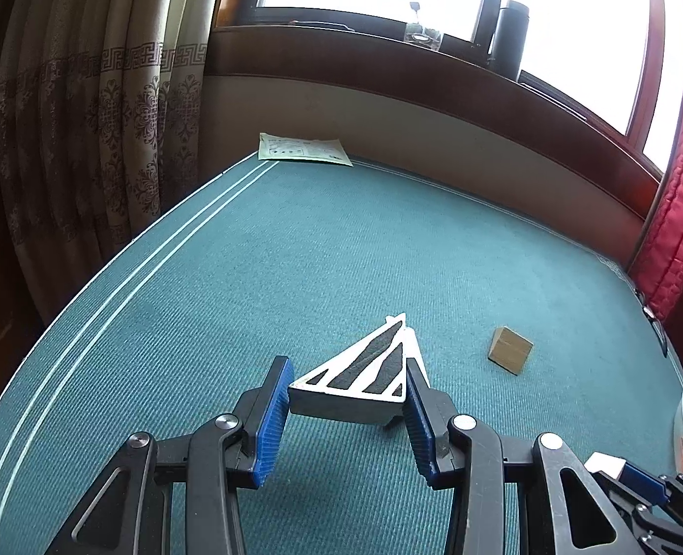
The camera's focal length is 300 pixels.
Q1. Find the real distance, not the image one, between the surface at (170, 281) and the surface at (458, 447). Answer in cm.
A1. That's roughly 20.8 centimeters.

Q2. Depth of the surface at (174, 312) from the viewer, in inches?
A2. About 7.0 inches.

